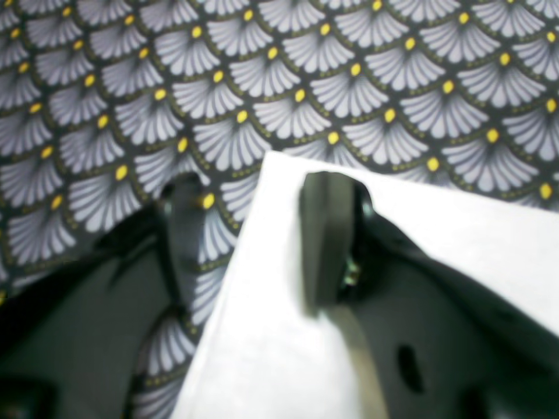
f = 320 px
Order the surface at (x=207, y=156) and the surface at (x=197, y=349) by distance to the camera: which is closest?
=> The surface at (x=197, y=349).
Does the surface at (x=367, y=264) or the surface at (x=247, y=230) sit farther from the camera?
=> The surface at (x=247, y=230).
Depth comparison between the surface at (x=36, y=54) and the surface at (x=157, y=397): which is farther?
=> The surface at (x=36, y=54).
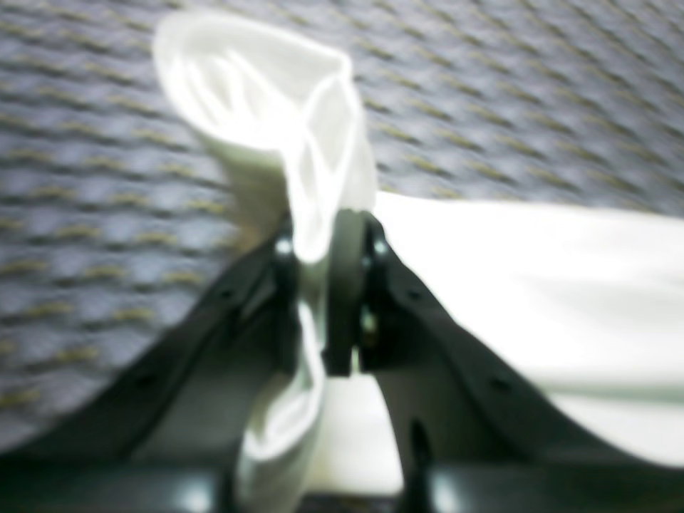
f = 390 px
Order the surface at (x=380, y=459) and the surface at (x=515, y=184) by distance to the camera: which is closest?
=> The surface at (x=380, y=459).
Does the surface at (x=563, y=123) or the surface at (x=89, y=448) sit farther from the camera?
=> The surface at (x=563, y=123).
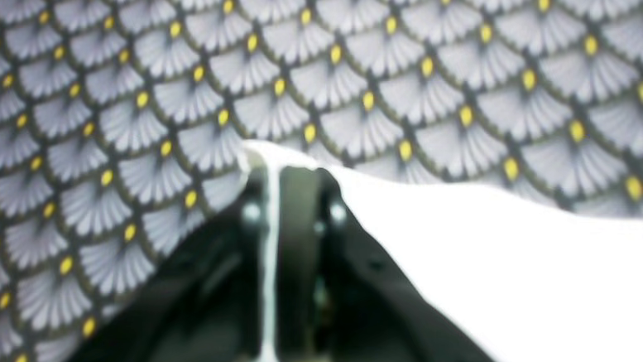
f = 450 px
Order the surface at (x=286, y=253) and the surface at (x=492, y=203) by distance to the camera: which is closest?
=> The surface at (x=286, y=253).
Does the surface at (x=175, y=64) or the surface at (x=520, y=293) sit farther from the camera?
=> The surface at (x=175, y=64).
